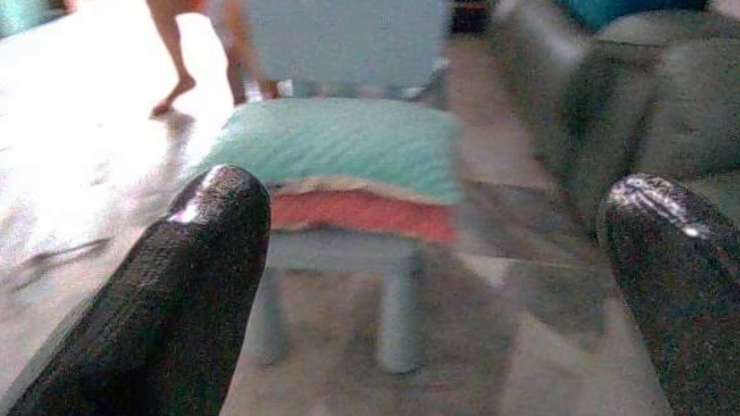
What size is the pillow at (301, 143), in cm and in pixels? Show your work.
Real size ≈ 38.3 cm
Edges: (219, 137), (452, 155)
Size in pixels = √((452 - 219)² + (155 - 137)²) = 234 px
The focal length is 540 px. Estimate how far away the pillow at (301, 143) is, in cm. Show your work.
Distance = focal length · real size / size in pixels = 540 · 38.3 / 234 = 88.4 cm
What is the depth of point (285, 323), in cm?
104.1
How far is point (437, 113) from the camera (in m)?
0.966
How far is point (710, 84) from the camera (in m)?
0.853
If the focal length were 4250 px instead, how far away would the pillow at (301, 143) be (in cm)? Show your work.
Distance = focal length · real size / size in pixels = 4250 · 38.3 / 234 = 695.6 cm
